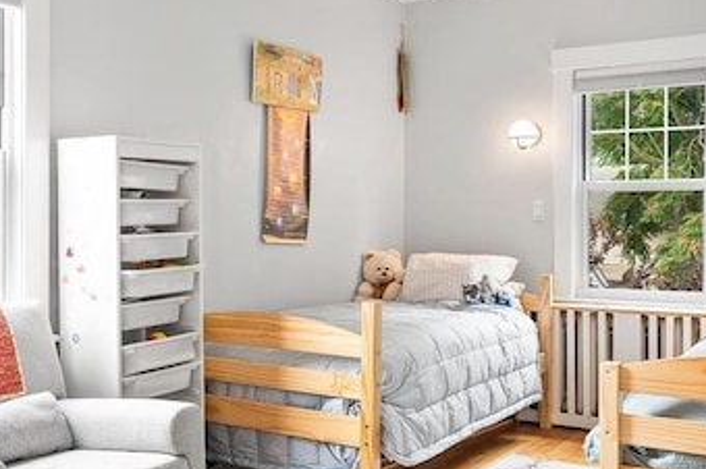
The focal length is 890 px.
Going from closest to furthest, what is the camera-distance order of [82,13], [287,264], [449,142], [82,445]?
[82,445] < [82,13] < [287,264] < [449,142]

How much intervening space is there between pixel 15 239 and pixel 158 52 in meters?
1.01

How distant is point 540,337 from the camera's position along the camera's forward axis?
4.82m

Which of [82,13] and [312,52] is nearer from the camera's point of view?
[82,13]

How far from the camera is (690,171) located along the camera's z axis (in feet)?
15.5

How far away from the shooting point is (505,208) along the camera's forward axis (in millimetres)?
5187

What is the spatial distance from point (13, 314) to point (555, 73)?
10.9 feet

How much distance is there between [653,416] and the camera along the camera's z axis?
2595 mm

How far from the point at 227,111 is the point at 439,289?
155 centimetres

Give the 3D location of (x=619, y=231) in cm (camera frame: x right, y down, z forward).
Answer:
(148, -2, 496)

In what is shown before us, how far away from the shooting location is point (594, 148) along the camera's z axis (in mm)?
5020

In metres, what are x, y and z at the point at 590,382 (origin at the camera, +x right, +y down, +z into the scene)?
(1.28, 0.80, 4.80)

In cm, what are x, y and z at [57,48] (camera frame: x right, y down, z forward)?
(-104, -66, 313)

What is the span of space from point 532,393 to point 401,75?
2.06m

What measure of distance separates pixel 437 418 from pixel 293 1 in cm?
218

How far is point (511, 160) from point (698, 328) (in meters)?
1.39

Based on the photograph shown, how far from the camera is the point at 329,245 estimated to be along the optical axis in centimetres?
474

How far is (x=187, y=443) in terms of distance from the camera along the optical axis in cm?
261

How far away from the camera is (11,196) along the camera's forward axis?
119 inches

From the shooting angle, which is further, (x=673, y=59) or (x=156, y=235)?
(x=673, y=59)

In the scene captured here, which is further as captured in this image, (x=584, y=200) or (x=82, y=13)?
(x=584, y=200)

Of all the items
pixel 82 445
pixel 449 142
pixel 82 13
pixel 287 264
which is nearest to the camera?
pixel 82 445

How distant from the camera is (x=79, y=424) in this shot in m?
2.70
